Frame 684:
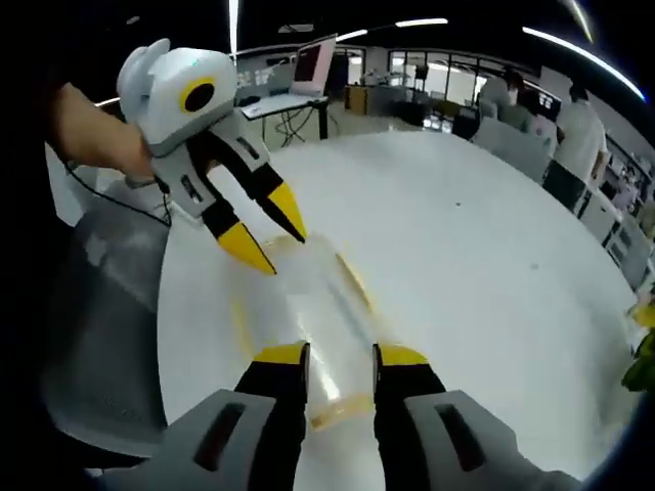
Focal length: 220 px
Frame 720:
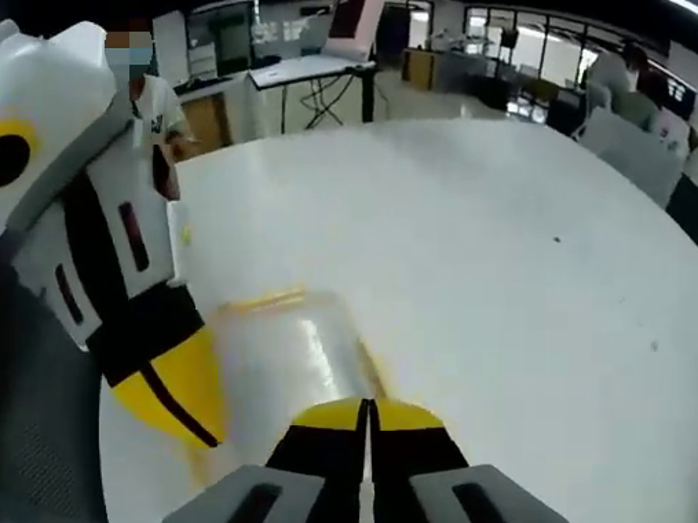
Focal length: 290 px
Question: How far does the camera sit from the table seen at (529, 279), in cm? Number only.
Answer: 28.7

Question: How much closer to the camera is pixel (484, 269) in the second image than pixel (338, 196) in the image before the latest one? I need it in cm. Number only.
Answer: 11.7

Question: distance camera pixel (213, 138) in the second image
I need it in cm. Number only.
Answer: 178.8

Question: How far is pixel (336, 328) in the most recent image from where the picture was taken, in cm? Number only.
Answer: 25.4

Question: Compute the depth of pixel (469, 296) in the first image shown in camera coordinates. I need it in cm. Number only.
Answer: 25.4

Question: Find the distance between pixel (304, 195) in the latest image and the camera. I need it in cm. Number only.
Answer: 41.3

